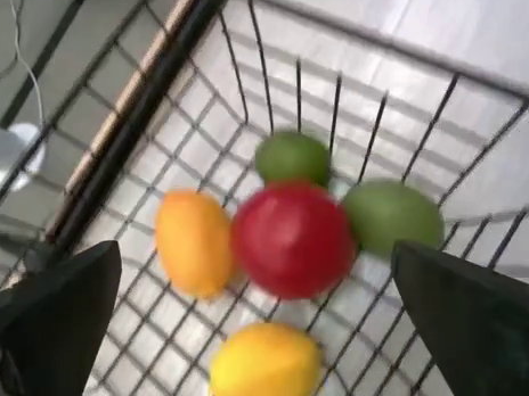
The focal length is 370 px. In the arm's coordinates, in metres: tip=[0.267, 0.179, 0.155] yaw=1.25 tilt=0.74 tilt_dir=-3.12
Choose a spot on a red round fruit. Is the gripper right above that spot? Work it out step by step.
Red round fruit: pixel (293, 239)
Going straight down, the gripper lands at: (297, 288)
Error right in the image ≈ 0.001 m
Error up in the image ≈ 0.026 m
Image right, in the arm's axes = (cos(yaw), sin(yaw)) = (cos(1.25), sin(1.25)) = (0.315, 0.949)
Image up, in the arm's axes = (-sin(yaw), cos(yaw)) = (-0.949, 0.315)
Move = error right · image right + error up · image up = 0.001 · (0.315, 0.949) + 0.026 · (-0.949, 0.315) = (-0.024, 0.009) m
Target = tip + move = (0.267, 0.179) + (-0.024, 0.009) = (0.243, 0.188) m
Length of the move = √((-0.024)² + 0.009²) = 0.026 m
Lined up (within 0.02 m)? 0.026 ≥ 0.02, so no
